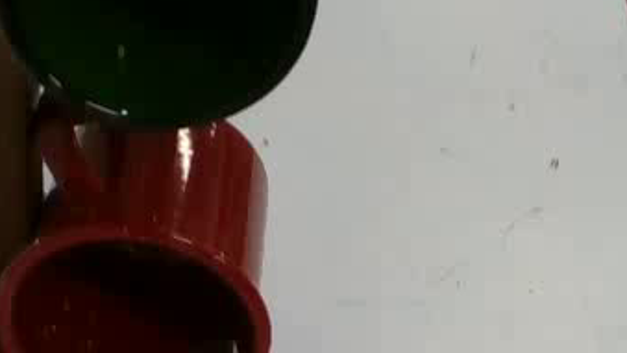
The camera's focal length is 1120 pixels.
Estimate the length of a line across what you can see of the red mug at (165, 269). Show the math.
Real size ≈ 8.2 cm
Edges: (20, 253), (257, 280)
Apparent size = sqrt((257 - 20)^2 + (280 - 253)^2) = 239 px
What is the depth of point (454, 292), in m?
0.545
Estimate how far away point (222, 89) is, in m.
0.339
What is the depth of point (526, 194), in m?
0.599
